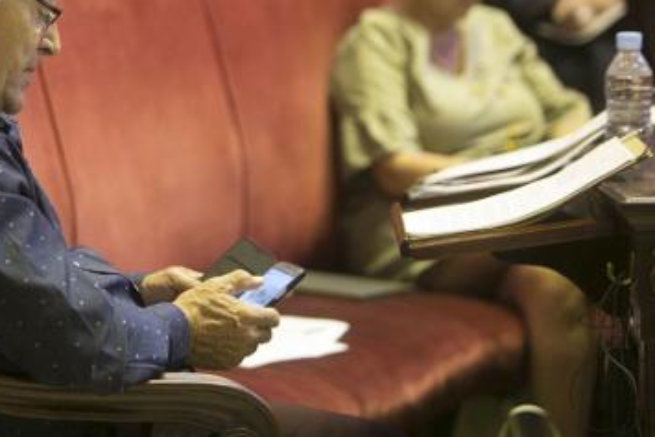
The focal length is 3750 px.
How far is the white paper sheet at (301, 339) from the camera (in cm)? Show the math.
Edge pixels: (241, 363), (348, 345)
Real span ≈ 17.3 cm
Span in pixels = √((348 − 241)² + (363 − 345)²) = 109 px
Distance from the camera = focal length × real span ÷ span in pixels = 3750 × 17.3 ÷ 109 = 595.2 cm
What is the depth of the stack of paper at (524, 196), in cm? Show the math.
Edge pixels: (403, 238), (650, 151)
Real span ≈ 35.7 cm
Span in pixels = √((650 − 403)² + (238 − 151)²) = 262 px
Distance from the camera = focal length × real span ÷ span in pixels = 3750 × 35.7 ÷ 262 = 511.0 cm
